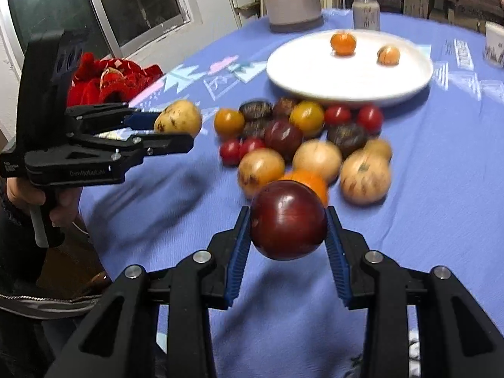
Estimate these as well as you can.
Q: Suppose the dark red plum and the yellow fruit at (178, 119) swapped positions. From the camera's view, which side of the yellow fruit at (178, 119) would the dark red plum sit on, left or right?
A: left
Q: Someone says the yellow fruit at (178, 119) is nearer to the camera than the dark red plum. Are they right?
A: no
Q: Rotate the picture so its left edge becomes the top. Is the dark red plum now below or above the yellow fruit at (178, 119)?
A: below
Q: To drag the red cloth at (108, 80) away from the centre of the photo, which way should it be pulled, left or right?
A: left
